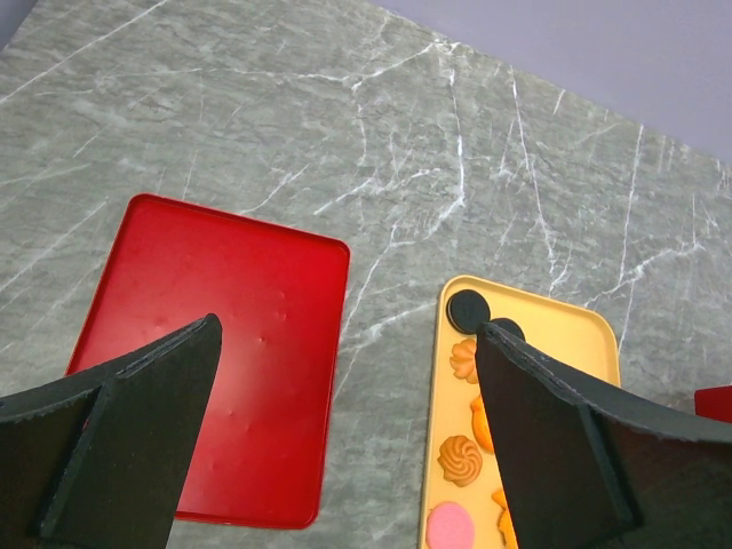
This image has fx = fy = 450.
what is distance of point (x=730, y=273) to the camera
(1) 955 mm
(2) 420 mm
(3) 633 mm
(4) 278 mm
3
Guess how far point (x=691, y=96) is from the lens.
(1) 1385 mm
(2) 646 mm
(3) 2968 mm
(4) 302 mm
2
Is point (x=527, y=127) nearer to the point the photo was taken from than point (x=37, y=528)?
(1) No
(2) Yes
1
For the log: distance between point (x=527, y=127) and point (x=730, y=273)?
(1) 762 mm
(2) 83 mm
(3) 173 mm
(4) 363 mm
4
How far from the camera would you say point (x=304, y=284) is?
(1) 415 mm
(2) 232 mm
1
